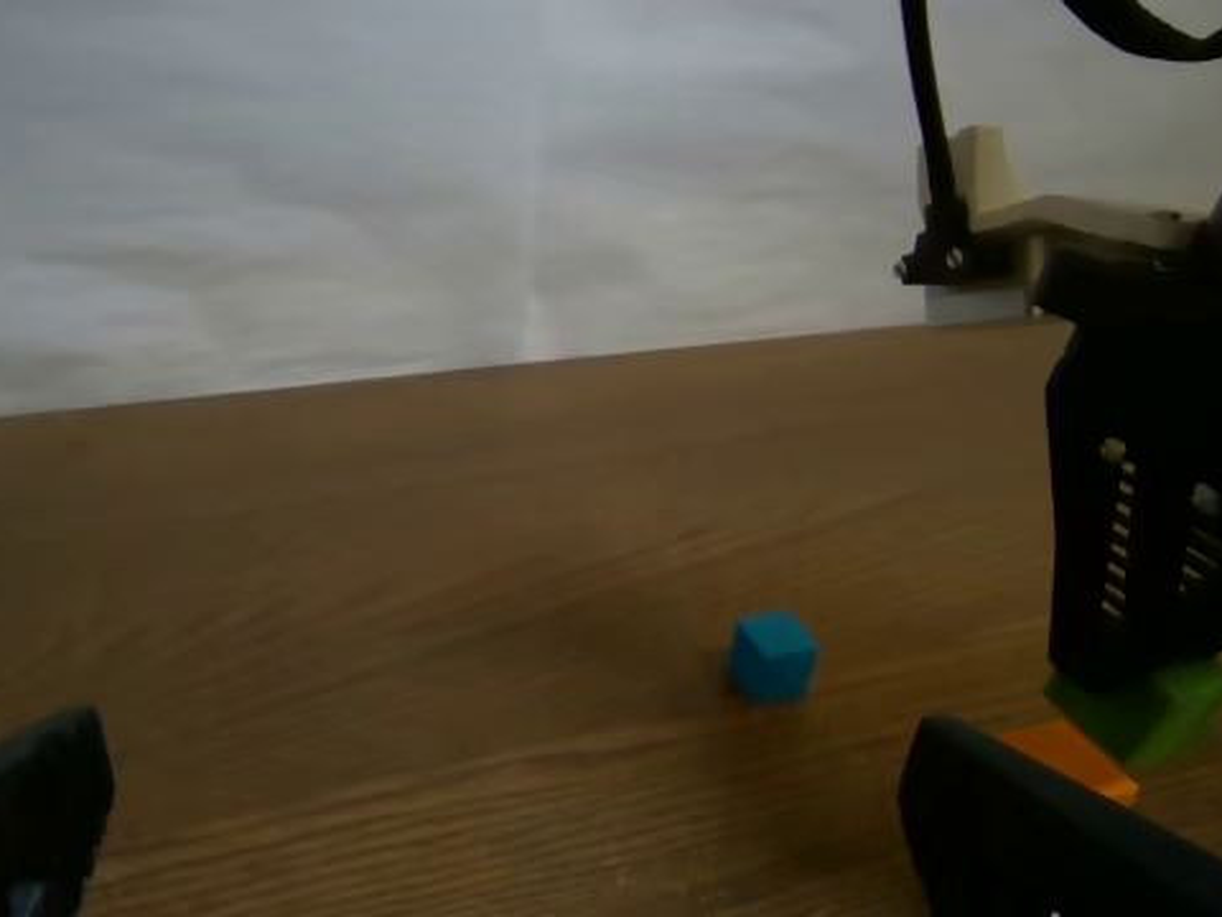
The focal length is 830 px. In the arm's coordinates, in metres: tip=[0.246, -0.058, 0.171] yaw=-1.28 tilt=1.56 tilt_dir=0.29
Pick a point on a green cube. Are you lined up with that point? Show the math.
Green cube: pixel (1157, 706)
Going straight down, the gripper lands: below the picture
Gap right in the picture ≈ 0.152 m
Gap up in the picture ≈ 0.085 m
Picture right, in the arm's axes = (cos(yaw), sin(yaw)) = (cos(-1.28), sin(-1.28)) = (0.287, -0.958)
Picture up, in the arm's axes = (-sin(yaw), cos(yaw)) = (0.958, 0.287)
Move = gap right · picture right + gap up · picture up = 0.152 · (0.287, -0.958) + 0.085 · (0.958, 0.287) = (0.125, -0.121) m
Target = tip + move = (0.246, -0.058) + (0.125, -0.121) = (0.371, -0.179) m
Length of the move = √(0.125² + (-0.121)²) = 0.174 m
Lined up (within 0.02 m)? 0.174 ≥ 0.02, so no
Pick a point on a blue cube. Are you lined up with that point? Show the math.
Blue cube: pixel (770, 653)
Going straight down, the gripper lands: below the picture
Gap right in the picture ≈ 0.106 m
Gap up in the picture ≈ 0.207 m
Picture right, in the arm's axes = (cos(yaw), sin(yaw)) = (cos(-1.28), sin(-1.28)) = (0.287, -0.958)
Picture up, in the arm's axes = (-sin(yaw), cos(yaw)) = (0.958, 0.287)
Move = gap right · picture right + gap up · picture up = 0.106 · (0.287, -0.958) + 0.207 · (0.958, 0.287) = (0.229, -0.042) m
Target = tip + move = (0.246, -0.058) + (0.229, -0.042) = (0.475, -0.100) m
Length of the move = √(0.229² + (-0.042)²) = 0.233 m
Lined up (within 0.02 m)? 0.233 ≥ 0.02, so no
